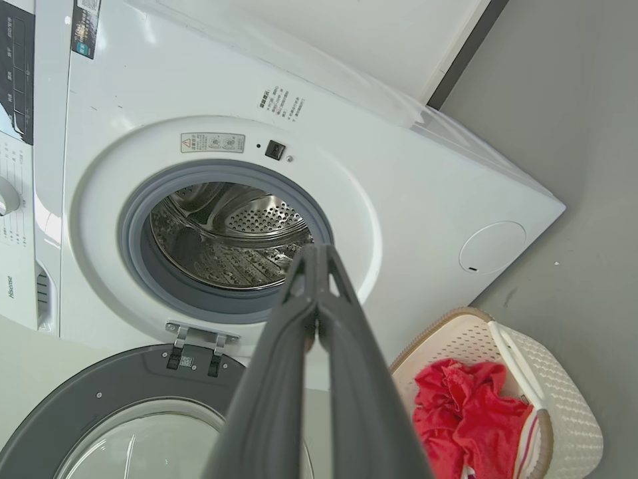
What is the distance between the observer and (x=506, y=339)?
1.388 feet

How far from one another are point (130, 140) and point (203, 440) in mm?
487

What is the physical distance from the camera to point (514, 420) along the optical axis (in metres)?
0.48

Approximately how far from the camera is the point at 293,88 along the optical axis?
0.38m

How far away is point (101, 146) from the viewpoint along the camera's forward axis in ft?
1.30

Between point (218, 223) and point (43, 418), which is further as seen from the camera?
point (218, 223)

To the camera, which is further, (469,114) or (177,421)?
(469,114)

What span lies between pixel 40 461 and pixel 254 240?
634 millimetres

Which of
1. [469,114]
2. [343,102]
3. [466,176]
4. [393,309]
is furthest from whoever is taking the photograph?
[469,114]

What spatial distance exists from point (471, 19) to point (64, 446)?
1.25m

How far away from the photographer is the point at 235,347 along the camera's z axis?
0.68 metres

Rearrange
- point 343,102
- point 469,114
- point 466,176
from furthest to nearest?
point 469,114, point 466,176, point 343,102

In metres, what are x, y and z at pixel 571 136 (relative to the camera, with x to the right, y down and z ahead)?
(0.452, -0.184, 0.587)

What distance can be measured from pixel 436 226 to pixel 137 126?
437 millimetres

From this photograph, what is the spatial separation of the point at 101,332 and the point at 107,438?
19.1cm

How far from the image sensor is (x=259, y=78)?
14.39 inches

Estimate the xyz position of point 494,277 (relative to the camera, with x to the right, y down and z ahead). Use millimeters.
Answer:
(318, 69, 604)

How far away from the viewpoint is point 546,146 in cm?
62.9

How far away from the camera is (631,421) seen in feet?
1.31

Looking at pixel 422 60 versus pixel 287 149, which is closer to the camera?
pixel 287 149

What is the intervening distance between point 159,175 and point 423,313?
0.52m

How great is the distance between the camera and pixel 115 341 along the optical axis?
0.62m

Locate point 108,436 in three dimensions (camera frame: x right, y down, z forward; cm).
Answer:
(-32.9, 30.8, 49.9)
